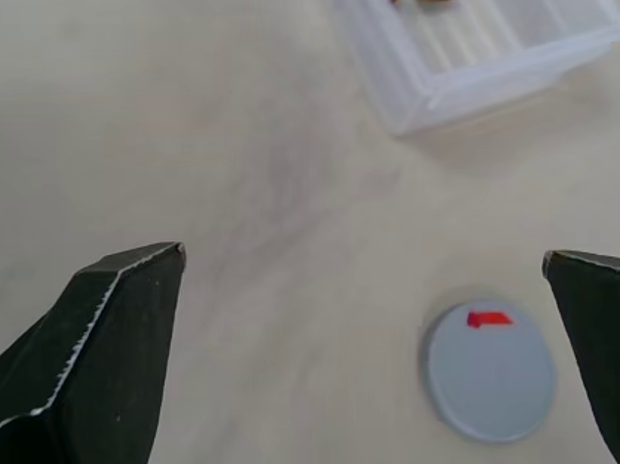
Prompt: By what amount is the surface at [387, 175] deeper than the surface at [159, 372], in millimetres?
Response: Something like 132 millimeters.

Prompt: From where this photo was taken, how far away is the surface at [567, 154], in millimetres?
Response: 246 millimeters.

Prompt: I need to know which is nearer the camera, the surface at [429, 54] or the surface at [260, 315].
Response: the surface at [260, 315]

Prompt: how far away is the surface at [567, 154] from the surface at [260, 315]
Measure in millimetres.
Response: Looks like 149 millimeters.

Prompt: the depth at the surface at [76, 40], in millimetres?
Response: Close to 208 millimeters.

